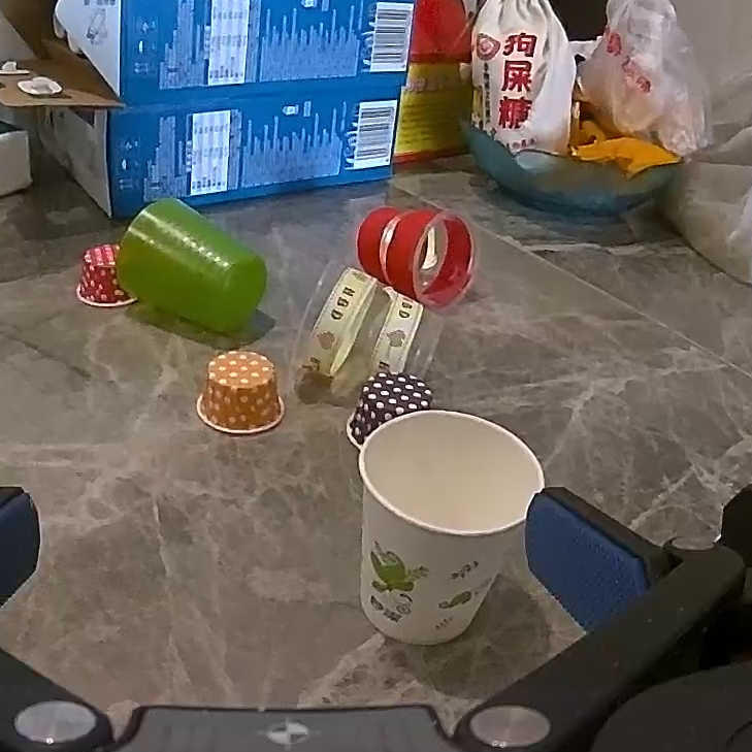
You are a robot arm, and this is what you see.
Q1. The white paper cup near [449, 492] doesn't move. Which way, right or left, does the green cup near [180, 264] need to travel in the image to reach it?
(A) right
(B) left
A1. (A)

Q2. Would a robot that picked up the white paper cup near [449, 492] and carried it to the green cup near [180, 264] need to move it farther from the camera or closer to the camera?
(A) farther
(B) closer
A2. (A)

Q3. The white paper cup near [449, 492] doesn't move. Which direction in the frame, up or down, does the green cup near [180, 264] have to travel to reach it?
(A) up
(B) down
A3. (B)

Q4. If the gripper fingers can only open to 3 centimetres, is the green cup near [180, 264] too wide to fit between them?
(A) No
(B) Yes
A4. (B)

